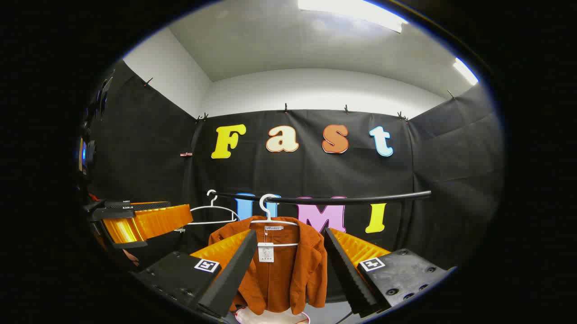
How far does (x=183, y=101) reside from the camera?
1214 mm

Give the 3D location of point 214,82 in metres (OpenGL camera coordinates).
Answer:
(-1.219, 1.529, -1.708)

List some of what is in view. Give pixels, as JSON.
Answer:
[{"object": "hamper", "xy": [270, 317]}]

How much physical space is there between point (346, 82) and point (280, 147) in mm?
1539

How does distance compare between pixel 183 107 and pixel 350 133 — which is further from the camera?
pixel 183 107

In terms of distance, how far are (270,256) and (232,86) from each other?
85.35 inches

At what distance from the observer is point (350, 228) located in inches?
30.00

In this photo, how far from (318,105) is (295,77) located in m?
0.673

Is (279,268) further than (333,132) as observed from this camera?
No

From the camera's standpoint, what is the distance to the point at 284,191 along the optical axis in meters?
0.874

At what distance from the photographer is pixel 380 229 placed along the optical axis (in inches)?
28.62

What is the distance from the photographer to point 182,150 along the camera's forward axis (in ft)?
2.940

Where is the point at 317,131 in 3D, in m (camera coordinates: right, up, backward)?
(0.193, 0.275, -0.979)

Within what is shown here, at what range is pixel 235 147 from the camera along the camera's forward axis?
0.970 metres

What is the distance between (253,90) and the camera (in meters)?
1.560

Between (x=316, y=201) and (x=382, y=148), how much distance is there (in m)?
0.879

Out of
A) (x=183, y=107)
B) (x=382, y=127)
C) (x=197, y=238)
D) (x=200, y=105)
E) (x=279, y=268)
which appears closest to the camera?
(x=279, y=268)

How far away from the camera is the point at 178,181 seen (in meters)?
0.835
